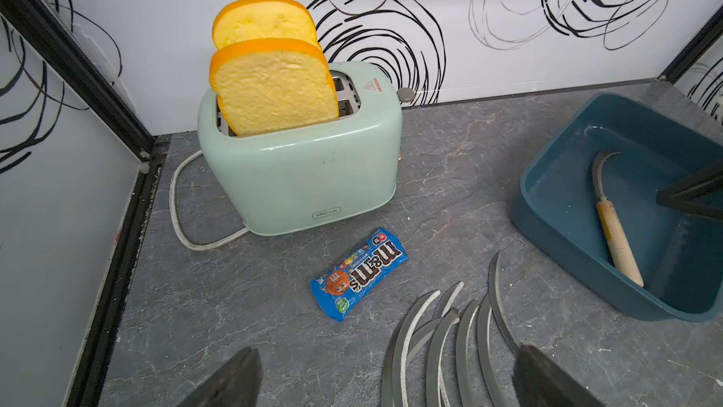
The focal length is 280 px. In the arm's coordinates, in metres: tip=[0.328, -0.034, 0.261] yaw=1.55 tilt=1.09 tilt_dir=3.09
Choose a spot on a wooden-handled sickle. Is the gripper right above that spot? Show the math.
Wooden-handled sickle: pixel (623, 259)
Going straight down, the gripper lands at: (372, 393)
Error right in the image: about 0.339 m
Error up in the image: about 0.141 m
Image right, in the arm's axes = (cos(yaw), sin(yaw)) = (cos(1.55), sin(1.55)) = (0.021, 1.000)
Image up, in the arm's axes = (-sin(yaw), cos(yaw)) = (-1.000, 0.021)
Move = error right * image right + error up * image up = 0.339 * (0.021, 1.000) + 0.141 * (-1.000, 0.021) = (-0.134, 0.342) m
Target = tip + move = (0.328, -0.034) + (-0.134, 0.342) = (0.194, 0.308) m
Length of the move = sqrt((-0.134)^2 + 0.342^2) = 0.367 m
Lined up (within 0.02 m)? 0.367 >= 0.02, so no
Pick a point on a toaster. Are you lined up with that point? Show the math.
Toaster: pixel (305, 177)
Going straight down, the gripper lands at: (372, 393)
Error right in the image: about -0.082 m
Error up in the image: about 0.184 m
Image right, in the arm's axes = (cos(yaw), sin(yaw)) = (cos(1.55), sin(1.55)) = (0.021, 1.000)
Image up, in the arm's axes = (-sin(yaw), cos(yaw)) = (-1.000, 0.021)
Move = error right * image right + error up * image up = -0.082 * (0.021, 1.000) + 0.184 * (-1.000, 0.021) = (-0.186, -0.078) m
Target = tip + move = (0.328, -0.034) + (-0.186, -0.078) = (0.142, -0.112) m
Length of the move = sqrt((-0.186)^2 + (-0.078)^2) = 0.202 m
Lined up (within 0.02 m)? 0.202 >= 0.02, so no
